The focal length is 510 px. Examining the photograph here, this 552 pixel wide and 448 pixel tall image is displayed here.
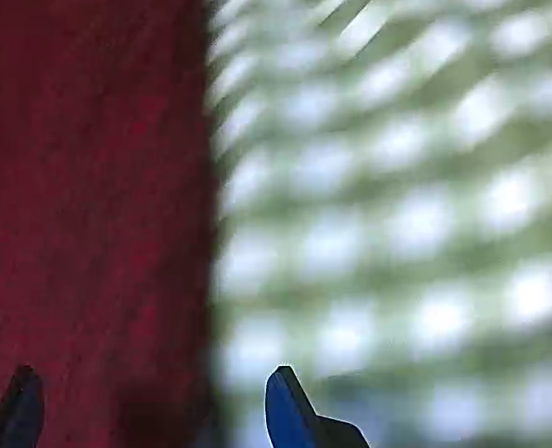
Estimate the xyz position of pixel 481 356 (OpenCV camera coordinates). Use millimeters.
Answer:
(59, 35, 131)

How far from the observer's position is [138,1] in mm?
254

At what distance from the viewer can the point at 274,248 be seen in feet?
0.554

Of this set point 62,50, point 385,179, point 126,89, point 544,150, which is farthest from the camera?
point 62,50

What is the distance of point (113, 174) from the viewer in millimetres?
202

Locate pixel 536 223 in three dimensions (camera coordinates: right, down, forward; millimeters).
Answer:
(76, -1, 135)

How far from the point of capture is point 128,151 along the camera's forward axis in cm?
20.4

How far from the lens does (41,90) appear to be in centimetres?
25.6

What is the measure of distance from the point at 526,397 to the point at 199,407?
3.92 inches

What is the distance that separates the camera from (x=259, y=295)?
16.5 cm

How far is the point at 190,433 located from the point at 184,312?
0.041m

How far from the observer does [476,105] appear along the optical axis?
0.512 feet

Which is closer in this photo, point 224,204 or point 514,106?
point 514,106

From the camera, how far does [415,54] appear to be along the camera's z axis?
17.6 cm

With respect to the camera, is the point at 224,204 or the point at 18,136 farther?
the point at 18,136

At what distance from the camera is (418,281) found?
0.482 feet

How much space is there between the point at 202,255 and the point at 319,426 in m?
0.094

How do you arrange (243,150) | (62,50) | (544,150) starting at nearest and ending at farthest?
1. (544,150)
2. (243,150)
3. (62,50)

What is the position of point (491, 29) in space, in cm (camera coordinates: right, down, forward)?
(8.3, -7.1, 16.9)

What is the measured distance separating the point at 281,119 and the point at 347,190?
0.140 ft

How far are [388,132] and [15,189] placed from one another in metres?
0.175

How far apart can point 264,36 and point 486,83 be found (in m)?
0.103
